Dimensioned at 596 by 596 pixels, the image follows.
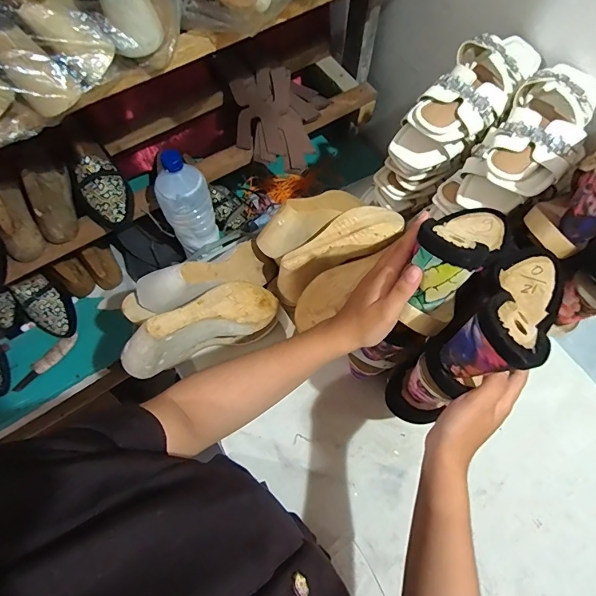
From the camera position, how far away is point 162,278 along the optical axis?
0.553 m

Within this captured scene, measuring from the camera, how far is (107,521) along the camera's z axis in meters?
0.237

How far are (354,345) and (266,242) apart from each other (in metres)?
0.276

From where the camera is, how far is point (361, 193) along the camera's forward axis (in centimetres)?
80.6

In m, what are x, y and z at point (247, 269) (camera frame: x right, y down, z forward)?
(-0.080, -0.045, 0.633)

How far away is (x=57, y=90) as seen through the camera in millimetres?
432

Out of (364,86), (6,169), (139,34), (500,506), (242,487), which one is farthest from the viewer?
(364,86)

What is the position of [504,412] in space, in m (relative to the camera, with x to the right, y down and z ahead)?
(0.196, 0.108, 0.378)

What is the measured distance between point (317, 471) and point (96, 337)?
0.517m

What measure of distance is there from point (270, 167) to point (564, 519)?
861 mm

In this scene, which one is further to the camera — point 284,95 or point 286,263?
point 284,95

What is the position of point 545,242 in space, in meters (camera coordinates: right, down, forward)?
(0.298, -0.067, 0.478)

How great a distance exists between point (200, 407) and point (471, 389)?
263 mm

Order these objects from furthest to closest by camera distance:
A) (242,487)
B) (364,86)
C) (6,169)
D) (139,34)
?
1. (364,86)
2. (6,169)
3. (139,34)
4. (242,487)

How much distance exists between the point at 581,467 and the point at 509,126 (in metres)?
0.498

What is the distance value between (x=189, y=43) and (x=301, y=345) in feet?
1.396

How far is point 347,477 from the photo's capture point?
570 millimetres

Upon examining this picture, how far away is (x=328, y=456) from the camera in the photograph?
0.582 m

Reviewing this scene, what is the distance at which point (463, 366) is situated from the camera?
352mm

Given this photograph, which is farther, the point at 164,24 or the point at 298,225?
the point at 298,225

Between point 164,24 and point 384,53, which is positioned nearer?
point 164,24

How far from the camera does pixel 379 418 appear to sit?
2.007 feet

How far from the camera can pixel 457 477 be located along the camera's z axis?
36.0cm
